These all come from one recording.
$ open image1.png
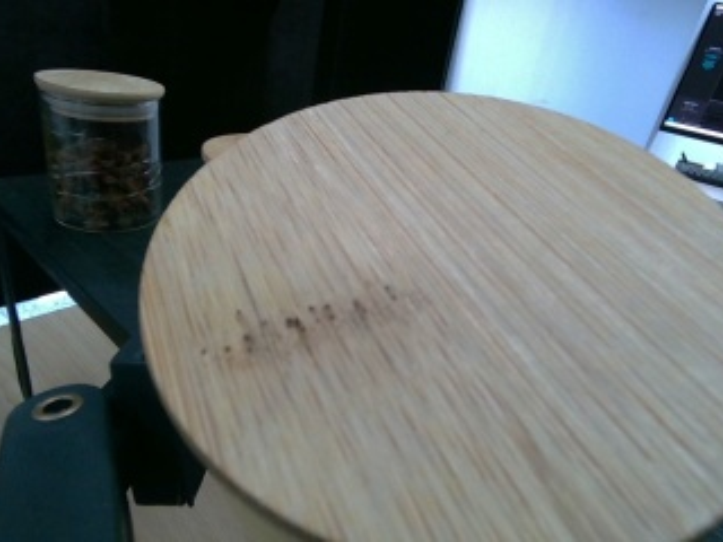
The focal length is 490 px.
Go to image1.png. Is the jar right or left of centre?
left
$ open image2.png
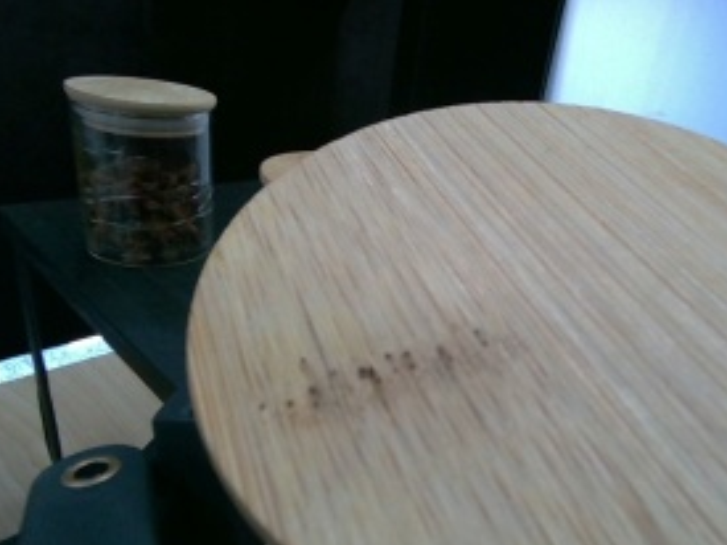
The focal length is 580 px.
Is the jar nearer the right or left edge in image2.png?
left
